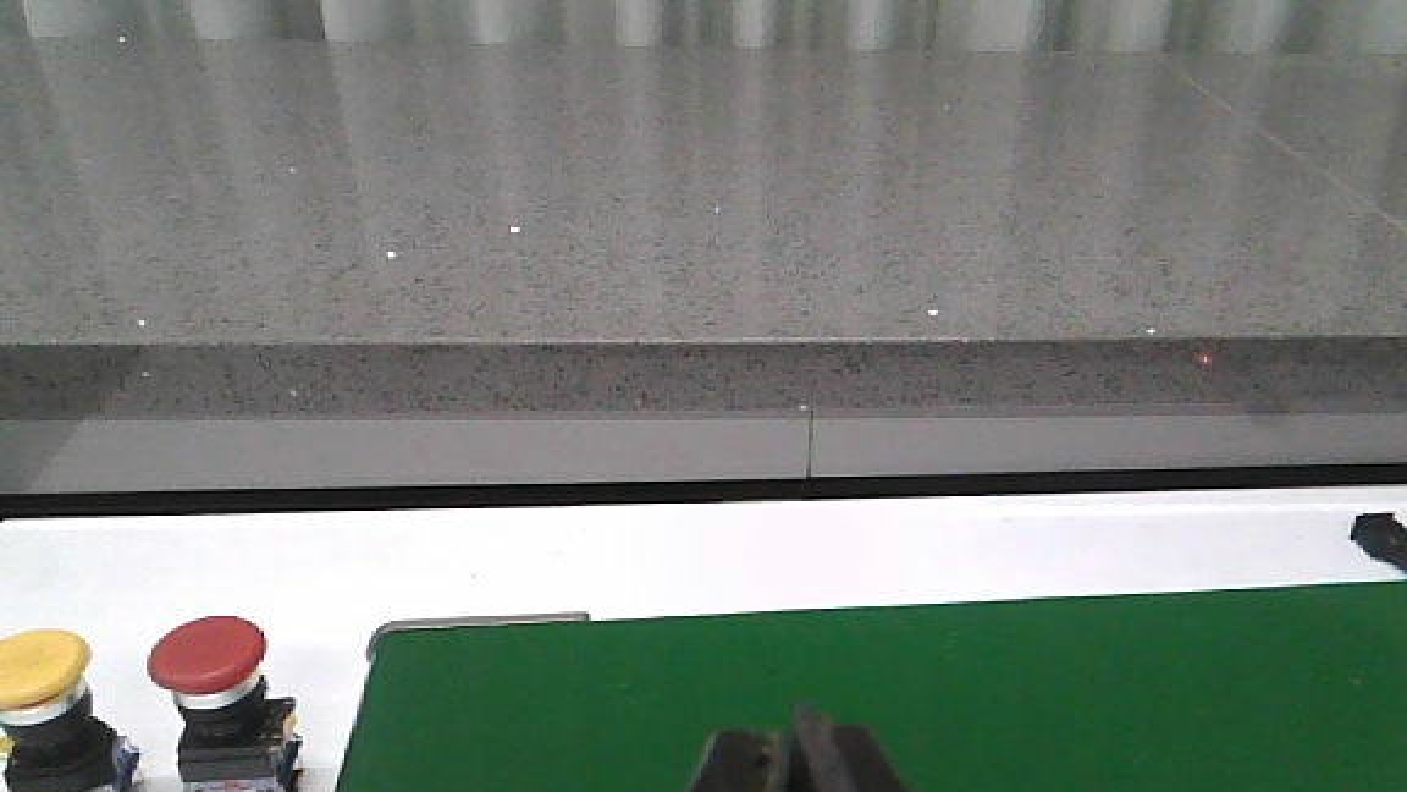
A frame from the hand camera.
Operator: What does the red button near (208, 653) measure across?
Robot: 3.8 cm, roughly.
